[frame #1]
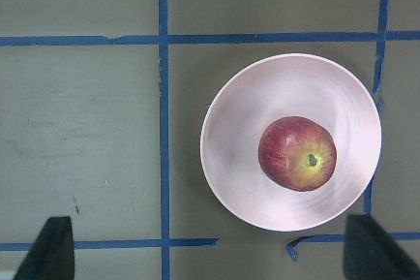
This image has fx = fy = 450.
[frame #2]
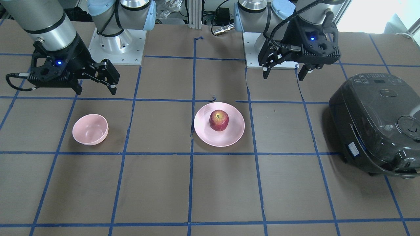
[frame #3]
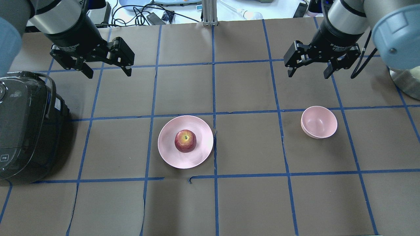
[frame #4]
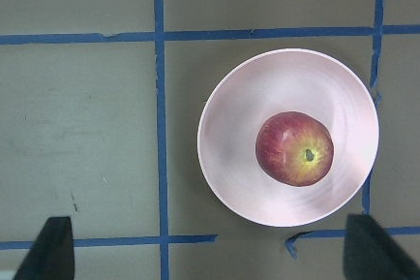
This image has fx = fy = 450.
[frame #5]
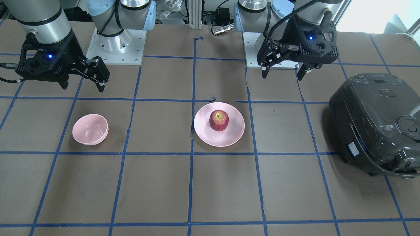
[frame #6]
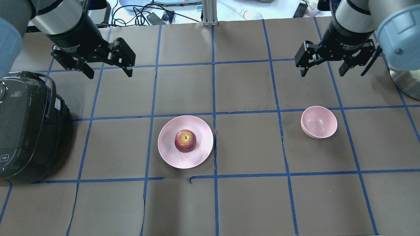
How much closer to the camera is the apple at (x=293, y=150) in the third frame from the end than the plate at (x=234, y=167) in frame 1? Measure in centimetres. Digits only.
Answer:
7.1
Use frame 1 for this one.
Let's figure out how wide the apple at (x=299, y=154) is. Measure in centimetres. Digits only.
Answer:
7.6
